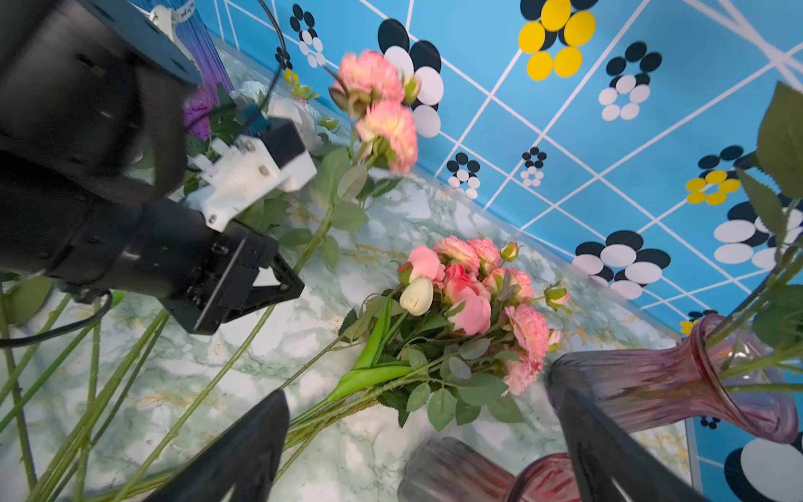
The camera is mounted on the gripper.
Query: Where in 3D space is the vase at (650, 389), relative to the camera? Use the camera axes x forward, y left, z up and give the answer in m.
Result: (0.297, -0.247, -0.143)
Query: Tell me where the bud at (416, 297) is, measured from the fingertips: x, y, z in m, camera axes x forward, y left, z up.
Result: (0.242, 0.000, -0.007)
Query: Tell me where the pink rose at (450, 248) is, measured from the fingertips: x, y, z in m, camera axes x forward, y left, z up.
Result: (0.334, -0.051, 0.047)
